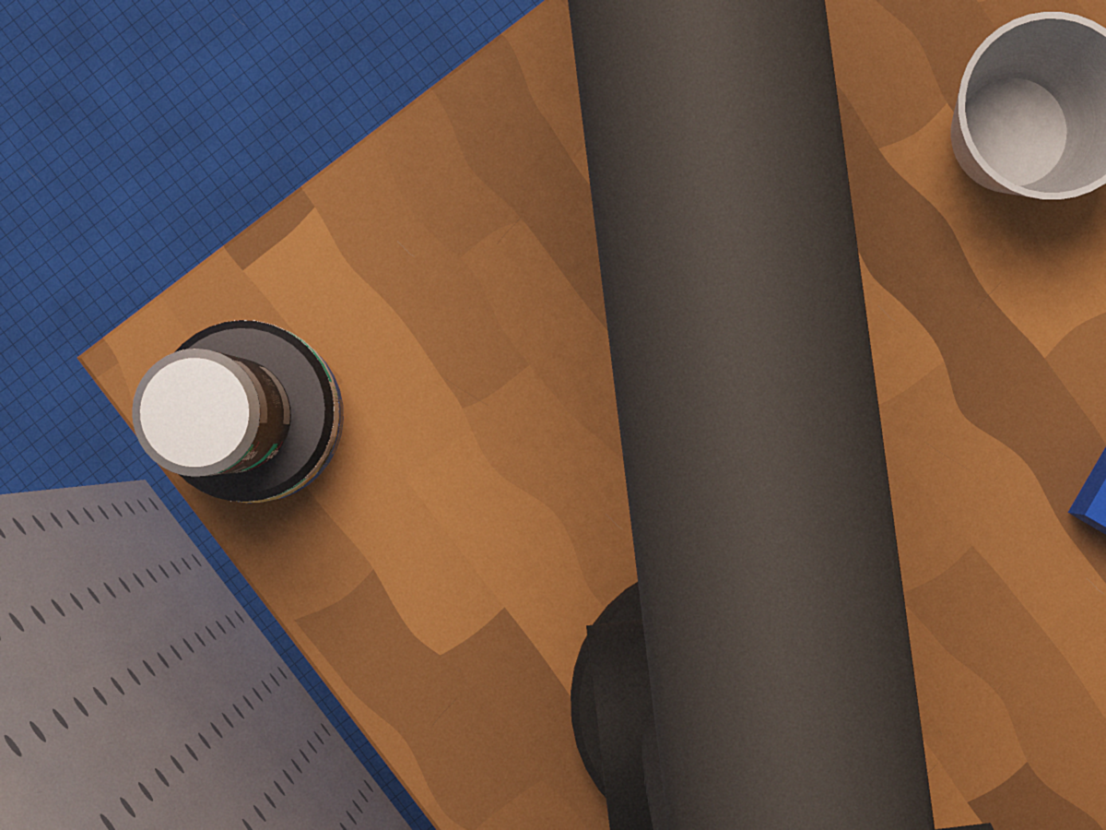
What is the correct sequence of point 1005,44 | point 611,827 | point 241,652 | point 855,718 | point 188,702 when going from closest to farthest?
1. point 855,718
2. point 611,827
3. point 1005,44
4. point 188,702
5. point 241,652

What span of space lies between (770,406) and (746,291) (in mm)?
34

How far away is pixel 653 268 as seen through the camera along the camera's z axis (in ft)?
2.48

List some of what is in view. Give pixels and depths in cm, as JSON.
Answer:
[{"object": "cup", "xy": [1035, 108], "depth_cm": 125.1}]

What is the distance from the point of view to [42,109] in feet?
7.18

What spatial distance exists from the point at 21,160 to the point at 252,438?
120.4 cm

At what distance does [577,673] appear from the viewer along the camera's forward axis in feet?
4.00

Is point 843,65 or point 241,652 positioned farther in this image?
point 241,652

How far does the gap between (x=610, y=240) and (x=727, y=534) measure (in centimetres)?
9.9

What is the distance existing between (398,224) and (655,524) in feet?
1.72

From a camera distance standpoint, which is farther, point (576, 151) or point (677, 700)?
point (576, 151)

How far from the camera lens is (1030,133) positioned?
4.103 ft

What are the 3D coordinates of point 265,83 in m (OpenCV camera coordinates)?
(-0.247, -0.285, 2.188)

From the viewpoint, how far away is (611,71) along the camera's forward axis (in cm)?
76.8

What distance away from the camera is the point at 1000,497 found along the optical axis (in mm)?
1253

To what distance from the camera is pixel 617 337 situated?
772 millimetres

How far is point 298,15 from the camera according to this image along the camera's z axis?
86.17 inches

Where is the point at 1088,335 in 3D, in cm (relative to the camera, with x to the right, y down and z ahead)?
(26.4, -3.9, 125.4)
